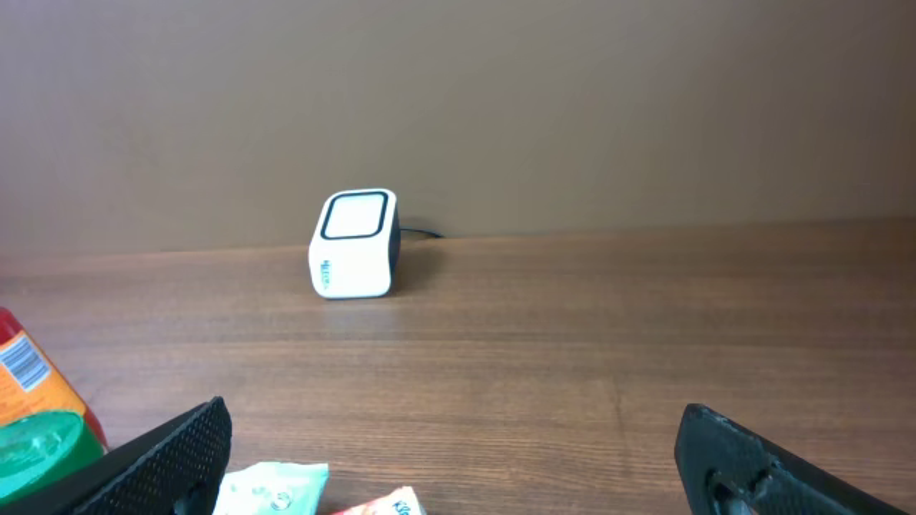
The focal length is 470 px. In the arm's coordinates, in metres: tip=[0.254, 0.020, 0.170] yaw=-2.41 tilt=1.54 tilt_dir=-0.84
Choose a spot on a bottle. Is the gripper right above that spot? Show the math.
Bottle: pixel (36, 391)
Spot straight below the gripper: below the picture
Offset right in the picture: about -0.267 m
Offset up in the picture: about 0.146 m
Picture right, in the arm's axes = (cos(yaw), sin(yaw)) = (cos(-2.41), sin(-2.41)) = (-0.744, -0.668)
Picture up, in the arm's axes = (-sin(yaw), cos(yaw)) = (0.668, -0.744)
Move = offset right * picture right + offset up * picture up = -0.267 * (-0.744, -0.668) + 0.146 * (0.668, -0.744) = (0.296, 0.070) m
New position = tip + move = (0.254, 0.020) + (0.296, 0.070) = (0.550, 0.090) m
Distance to move = sqrt(0.296^2 + 0.070^2) = 0.304 m
Lined up (within 0.02 m)? 0.304 >= 0.02, so no
